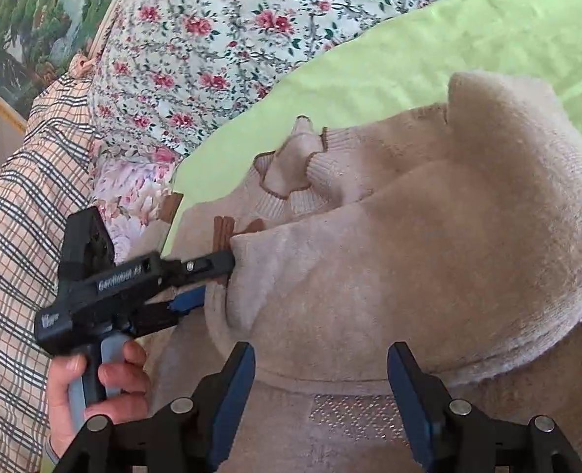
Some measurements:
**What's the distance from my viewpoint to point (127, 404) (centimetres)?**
17.1 centimetres

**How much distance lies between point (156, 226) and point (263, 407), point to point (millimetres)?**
477 millimetres

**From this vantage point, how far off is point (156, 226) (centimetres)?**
55.7 centimetres

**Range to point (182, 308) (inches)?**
10.5 inches

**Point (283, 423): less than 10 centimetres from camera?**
no

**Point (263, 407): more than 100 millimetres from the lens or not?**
yes

